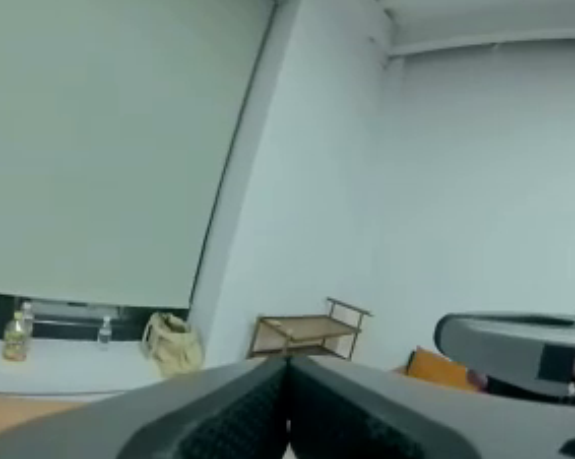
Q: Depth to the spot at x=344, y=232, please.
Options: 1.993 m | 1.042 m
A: 1.993 m
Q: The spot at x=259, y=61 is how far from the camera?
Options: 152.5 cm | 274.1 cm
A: 152.5 cm
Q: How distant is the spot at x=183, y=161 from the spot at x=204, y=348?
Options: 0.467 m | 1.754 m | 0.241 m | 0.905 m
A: 0.905 m
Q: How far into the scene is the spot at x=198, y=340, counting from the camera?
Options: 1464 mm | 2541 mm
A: 1464 mm
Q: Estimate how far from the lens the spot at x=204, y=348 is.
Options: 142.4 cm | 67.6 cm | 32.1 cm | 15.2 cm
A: 142.4 cm
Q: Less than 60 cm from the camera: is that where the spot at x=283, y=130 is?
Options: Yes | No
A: No
